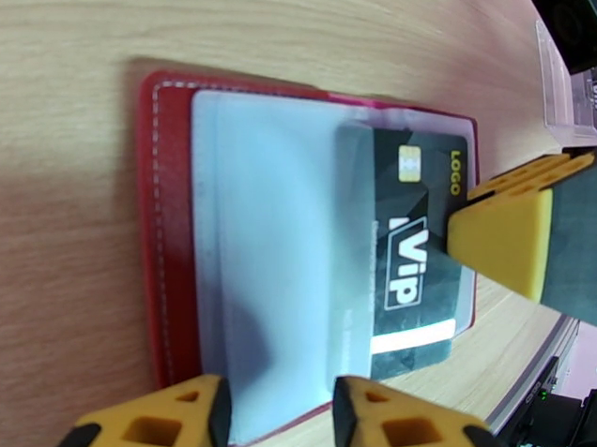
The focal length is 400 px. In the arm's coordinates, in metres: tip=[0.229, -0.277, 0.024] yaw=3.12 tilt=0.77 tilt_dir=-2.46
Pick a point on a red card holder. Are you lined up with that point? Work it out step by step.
Red card holder: pixel (162, 125)
Going straight down, the gripper lands at: (264, 378)
Error right in the picture ≈ -0.026 m
Error up in the picture ≈ 0.064 m
Picture right, in the arm's axes = (cos(yaw), sin(yaw)) = (cos(3.12), sin(3.12)) = (-1.000, 0.022)
Picture up, in the arm's axes = (-sin(yaw), cos(yaw)) = (-0.022, -1.000)
Move = error right · picture right + error up · picture up = -0.026 · (-1.000, 0.022) + 0.064 · (-0.022, -1.000) = (0.025, -0.065) m
New position = tip + move = (0.229, -0.277) + (0.025, -0.065) = (0.254, -0.342) m
Length of the move = √(0.025² + (-0.065)²) = 0.070 m
Lined up (within 0.02 m)? 0.070 ≥ 0.02, so no
